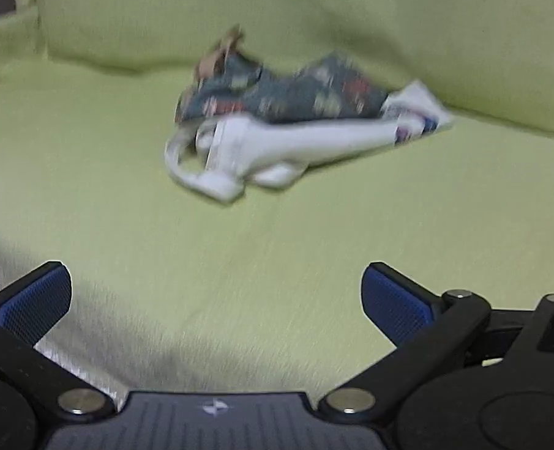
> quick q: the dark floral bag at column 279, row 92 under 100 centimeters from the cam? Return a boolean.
True
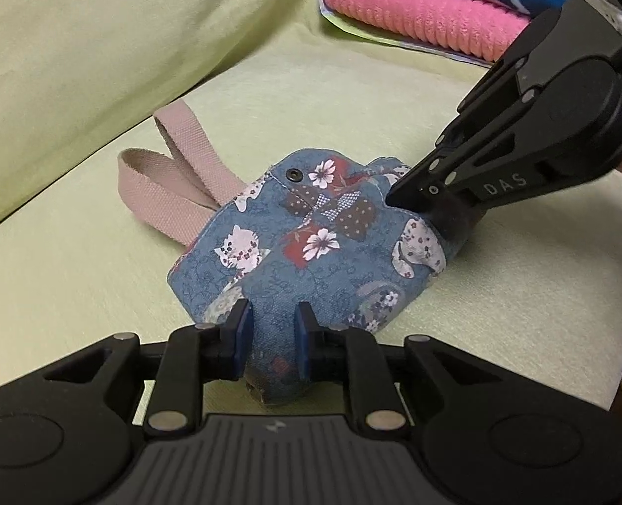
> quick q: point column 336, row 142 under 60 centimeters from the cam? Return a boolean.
True
